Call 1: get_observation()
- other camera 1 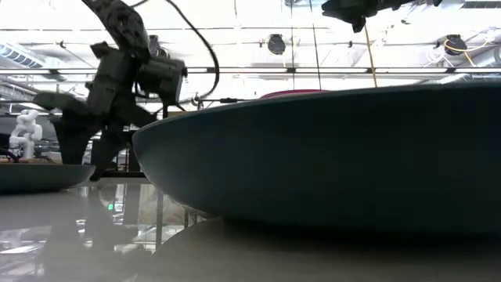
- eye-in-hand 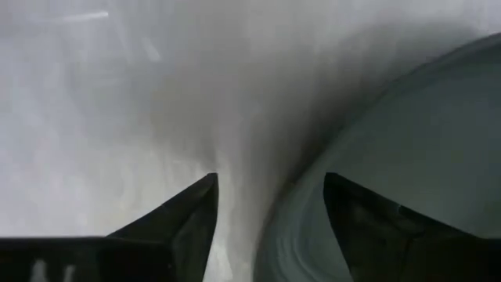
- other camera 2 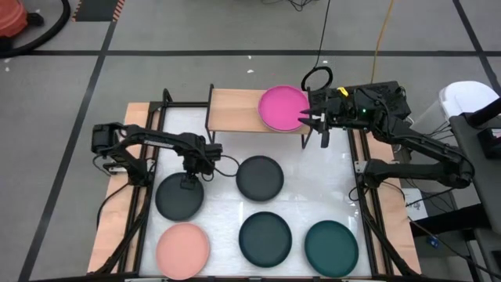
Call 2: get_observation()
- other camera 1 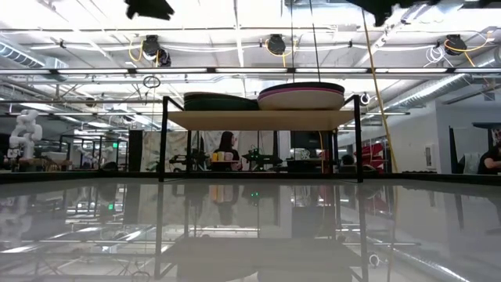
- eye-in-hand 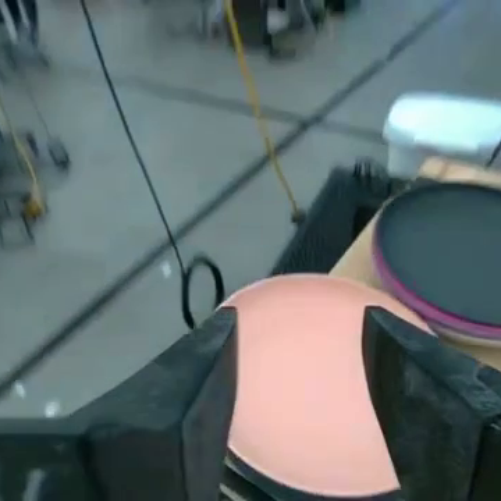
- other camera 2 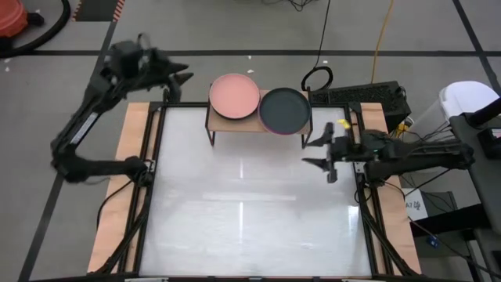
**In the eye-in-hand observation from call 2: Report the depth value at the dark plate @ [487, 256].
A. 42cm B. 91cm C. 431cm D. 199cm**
A

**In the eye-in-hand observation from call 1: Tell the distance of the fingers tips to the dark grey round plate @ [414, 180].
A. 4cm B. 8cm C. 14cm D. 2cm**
B

